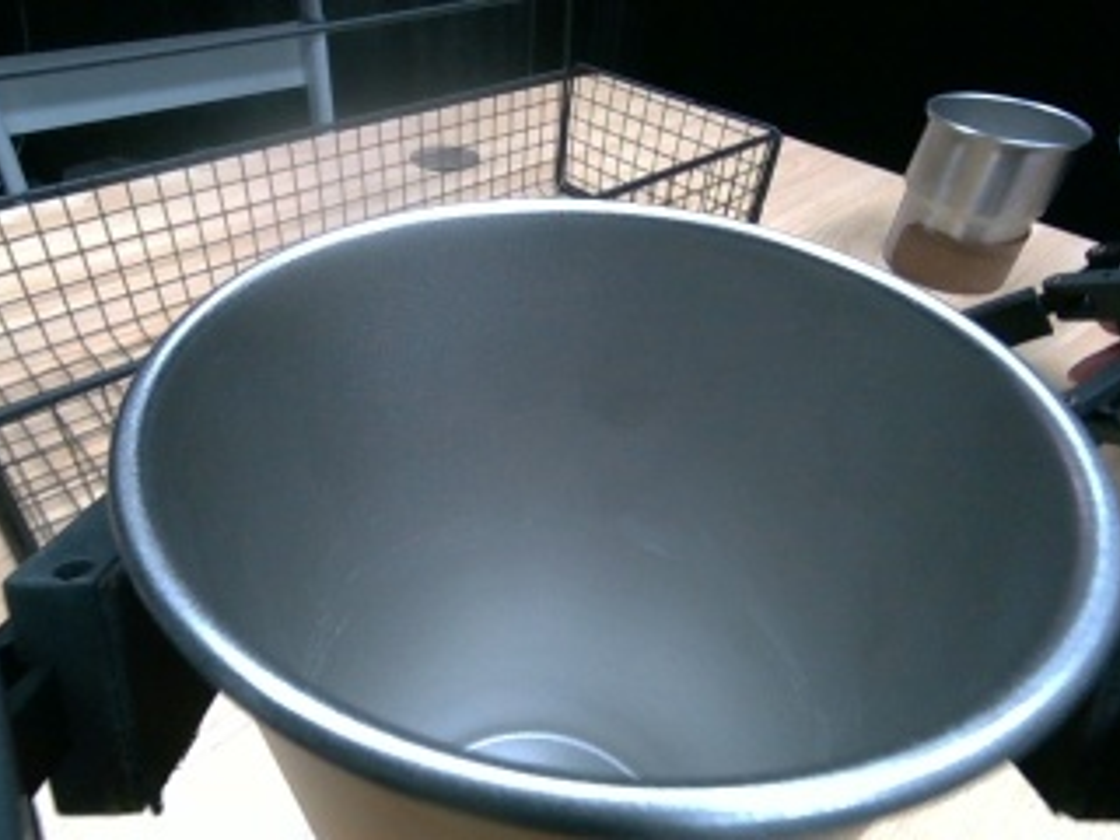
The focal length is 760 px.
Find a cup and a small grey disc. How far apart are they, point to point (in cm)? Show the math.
Cup: at (589, 509), depth: about 11.8 cm
Small grey disc: at (446, 159), depth: about 53.3 cm
Offset across the image: about 20.2 cm
Depth offset = 53.3 - 11.8 = 41.5 cm
Total distance = sqrt(offset across the image^2 + depth offset^2) = sqrt(20.2^2 + 41.5^2) = 46.2 cm
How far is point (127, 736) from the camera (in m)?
0.069
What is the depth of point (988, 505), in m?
0.067
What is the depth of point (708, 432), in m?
0.100
